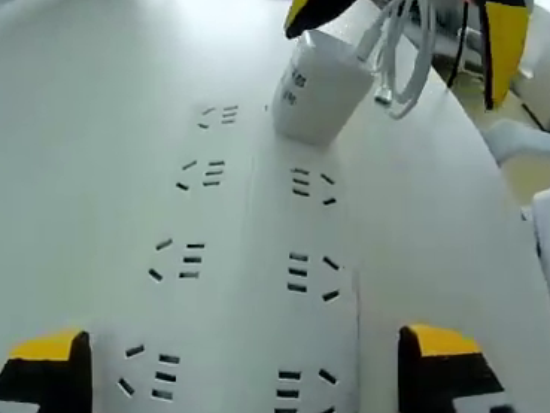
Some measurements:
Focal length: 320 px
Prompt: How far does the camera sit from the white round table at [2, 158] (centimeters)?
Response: 17.7 centimetres

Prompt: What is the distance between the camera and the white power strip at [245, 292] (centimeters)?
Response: 10.9 centimetres

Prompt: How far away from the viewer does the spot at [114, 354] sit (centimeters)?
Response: 9.7 centimetres

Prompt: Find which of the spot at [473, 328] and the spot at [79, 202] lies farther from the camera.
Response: the spot at [79, 202]

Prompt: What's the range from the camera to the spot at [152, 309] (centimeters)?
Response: 10.5 centimetres

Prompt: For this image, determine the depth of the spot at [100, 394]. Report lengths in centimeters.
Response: 8.6 centimetres

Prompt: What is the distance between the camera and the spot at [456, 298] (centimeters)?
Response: 14.5 centimetres

